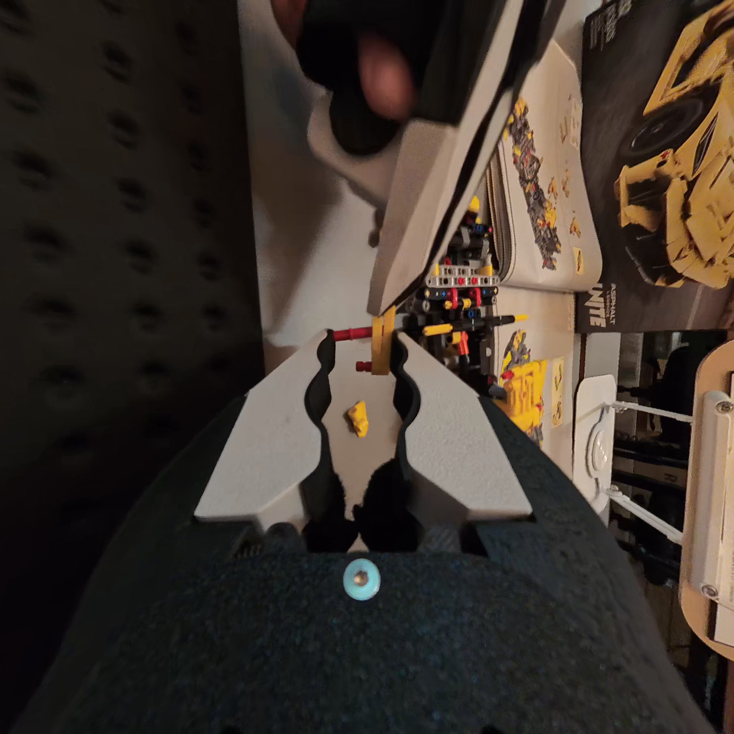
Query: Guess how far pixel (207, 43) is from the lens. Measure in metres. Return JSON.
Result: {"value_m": 0.124}
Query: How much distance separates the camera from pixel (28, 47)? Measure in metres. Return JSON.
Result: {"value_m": 0.091}
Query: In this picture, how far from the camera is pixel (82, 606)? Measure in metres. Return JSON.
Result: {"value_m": 0.050}
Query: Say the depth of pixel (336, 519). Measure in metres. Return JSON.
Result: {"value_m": 0.198}
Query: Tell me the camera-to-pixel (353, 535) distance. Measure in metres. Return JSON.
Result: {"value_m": 0.205}
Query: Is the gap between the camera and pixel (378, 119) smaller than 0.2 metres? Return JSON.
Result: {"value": true}
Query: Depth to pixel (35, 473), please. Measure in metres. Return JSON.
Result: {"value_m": 0.097}
